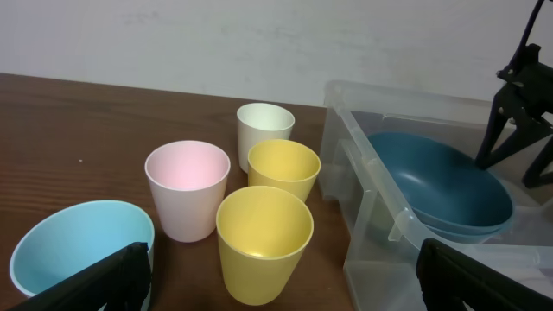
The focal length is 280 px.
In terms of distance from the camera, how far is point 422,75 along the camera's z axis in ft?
1.98

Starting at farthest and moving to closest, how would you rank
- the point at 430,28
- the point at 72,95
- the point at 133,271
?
the point at 430,28 → the point at 72,95 → the point at 133,271

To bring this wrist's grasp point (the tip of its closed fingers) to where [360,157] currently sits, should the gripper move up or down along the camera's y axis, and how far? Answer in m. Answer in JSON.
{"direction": "up", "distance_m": 0.033}

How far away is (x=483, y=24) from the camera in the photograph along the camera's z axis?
556 mm

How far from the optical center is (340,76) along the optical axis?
59.0 centimetres

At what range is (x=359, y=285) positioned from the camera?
0.26 metres

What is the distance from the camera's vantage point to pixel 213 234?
296 millimetres

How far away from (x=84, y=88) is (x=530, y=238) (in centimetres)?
75.8

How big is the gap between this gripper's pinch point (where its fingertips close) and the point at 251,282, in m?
0.14

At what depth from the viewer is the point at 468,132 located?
0.42 meters

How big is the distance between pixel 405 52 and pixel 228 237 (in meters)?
0.53

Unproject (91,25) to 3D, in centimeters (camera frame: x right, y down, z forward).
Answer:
(-33.6, -23.5, 49.8)

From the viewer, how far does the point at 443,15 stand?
541 mm

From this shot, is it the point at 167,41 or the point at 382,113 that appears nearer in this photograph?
the point at 382,113

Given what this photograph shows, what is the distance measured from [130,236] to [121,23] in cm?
44.9

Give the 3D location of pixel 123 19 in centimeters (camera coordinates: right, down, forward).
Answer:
(-27.7, -24.5, 49.7)

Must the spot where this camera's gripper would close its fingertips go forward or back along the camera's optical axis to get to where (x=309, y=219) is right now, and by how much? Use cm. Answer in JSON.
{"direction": "forward", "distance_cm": 13.0}

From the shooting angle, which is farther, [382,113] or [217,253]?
[382,113]

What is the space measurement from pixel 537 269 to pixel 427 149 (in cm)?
22.9

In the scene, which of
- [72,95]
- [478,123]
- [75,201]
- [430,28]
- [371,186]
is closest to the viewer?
[371,186]

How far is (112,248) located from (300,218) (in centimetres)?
15.2

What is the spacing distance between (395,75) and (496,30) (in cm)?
21.3

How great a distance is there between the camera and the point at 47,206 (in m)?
0.29

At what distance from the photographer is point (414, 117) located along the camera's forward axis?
0.40 meters

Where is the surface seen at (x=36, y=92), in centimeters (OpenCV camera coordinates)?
(-42.3, -11.1, 48.5)

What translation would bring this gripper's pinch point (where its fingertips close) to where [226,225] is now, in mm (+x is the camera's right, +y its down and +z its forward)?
(-43, 25, 143)

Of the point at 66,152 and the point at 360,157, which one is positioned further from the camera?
the point at 66,152
